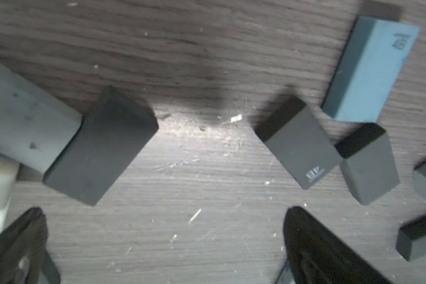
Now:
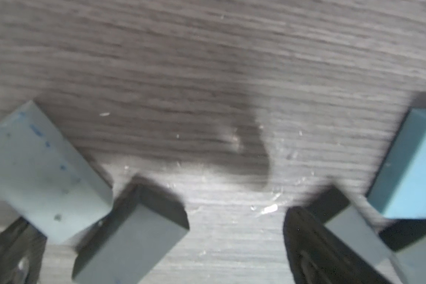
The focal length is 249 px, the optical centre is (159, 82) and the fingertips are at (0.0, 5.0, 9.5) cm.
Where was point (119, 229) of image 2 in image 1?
[87, 127]
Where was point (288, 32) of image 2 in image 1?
out of view
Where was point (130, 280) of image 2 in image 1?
[102, 182]
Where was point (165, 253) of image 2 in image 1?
[135, 153]
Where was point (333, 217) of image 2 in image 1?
[292, 119]
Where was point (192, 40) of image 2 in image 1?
out of view
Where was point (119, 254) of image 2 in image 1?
[89, 153]
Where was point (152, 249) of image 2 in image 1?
[123, 148]
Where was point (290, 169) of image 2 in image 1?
[253, 75]
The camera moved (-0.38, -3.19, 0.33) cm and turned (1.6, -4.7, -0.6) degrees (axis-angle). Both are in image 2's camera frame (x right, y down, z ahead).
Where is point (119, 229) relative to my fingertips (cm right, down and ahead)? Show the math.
Same point in image 1: (87, 127)
Lens distortion: small
With the camera's turn undone = (87, 127) rotated by (-1.6, 4.7, 0.6) degrees = (108, 133)
Shift in y = 133 - 229 = -96 px
Pixels from centre = 133 - 82 = 51 px
Depth = (focal length * move down - pixels from centre * move ahead) / shift = (249 * (-3.19) - 51 * 0.33) / (-96) = (-794.31 - 16.83) / (-96) = -811.14 / (-96) = 8.4 cm
Right of the camera: about -1.4 cm
Down from the camera: about 4.7 cm
Offset = (right, down, depth) - fingertips = (-1.4, 4.7, 8.4) - (0.0, 5.0, 9.5) = (-1.4, -0.3, -1.1) cm
Between the fingers? yes
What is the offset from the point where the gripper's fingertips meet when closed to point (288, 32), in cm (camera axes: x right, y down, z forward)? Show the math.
Same point in image 1: out of view, so can't triangulate
Depth: about 8.0 cm
Right of the camera = (x - centre x) * depth / focal length = (288 - 159) * 8.0 / 249 = 4.1 cm
Down from the camera = (y - centre y) * depth / focal length = (32 - 82) * 8.0 / 249 = -1.6 cm
Offset = (right, down, depth) - fingertips = (4.1, -1.6, 8.0) - (0.0, 5.0, 9.5) = (4.1, -6.6, -1.5) cm
Between the fingers? no
